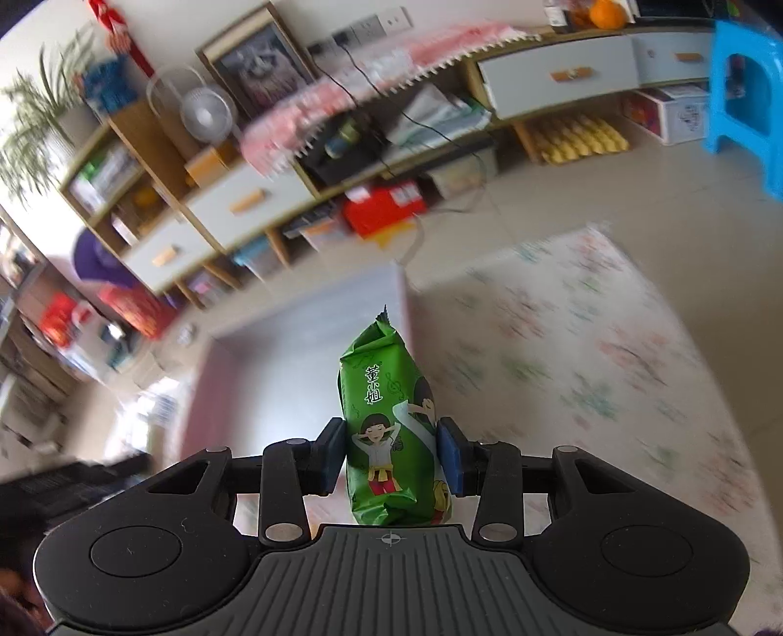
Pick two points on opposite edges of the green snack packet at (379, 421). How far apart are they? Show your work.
Physical span ≈ 3.1 cm
Endpoints: (347, 427), (435, 412)
Apparent span = √((435 - 347)² + (427 - 412)²) = 89 px
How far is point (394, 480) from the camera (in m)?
0.11
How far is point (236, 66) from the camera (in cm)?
79.7
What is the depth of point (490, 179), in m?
0.94
